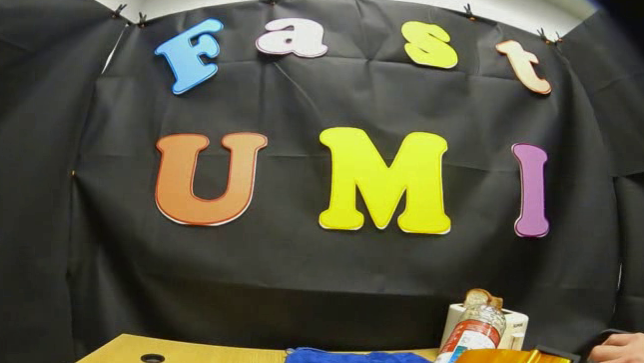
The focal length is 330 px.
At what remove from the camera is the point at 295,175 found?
2.651 ft

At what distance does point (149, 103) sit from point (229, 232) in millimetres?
554

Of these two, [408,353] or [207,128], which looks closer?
[408,353]

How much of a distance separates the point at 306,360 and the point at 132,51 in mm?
1258

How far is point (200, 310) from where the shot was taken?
0.672m

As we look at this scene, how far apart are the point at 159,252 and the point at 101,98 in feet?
2.099

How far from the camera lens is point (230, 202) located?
2.539 feet

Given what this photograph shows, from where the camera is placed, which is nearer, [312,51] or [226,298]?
[226,298]

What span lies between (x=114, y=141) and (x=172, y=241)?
1.325 feet

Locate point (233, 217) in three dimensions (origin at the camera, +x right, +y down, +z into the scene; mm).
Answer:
(-218, 98, 759)

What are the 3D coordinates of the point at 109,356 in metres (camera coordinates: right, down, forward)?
(-0.418, 0.387, 0.440)

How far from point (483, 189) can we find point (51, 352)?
127.6 centimetres

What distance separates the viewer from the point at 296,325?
0.678m

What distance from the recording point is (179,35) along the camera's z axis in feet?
3.300

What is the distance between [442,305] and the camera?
2.353 feet

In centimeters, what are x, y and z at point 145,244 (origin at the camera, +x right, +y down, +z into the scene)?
(-44.8, 17.0, 70.6)

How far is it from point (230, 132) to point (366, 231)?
0.471 meters

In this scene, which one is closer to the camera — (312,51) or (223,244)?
(223,244)

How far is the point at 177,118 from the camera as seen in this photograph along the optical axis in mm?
875

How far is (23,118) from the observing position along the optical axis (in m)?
0.555

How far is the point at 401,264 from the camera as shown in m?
0.736
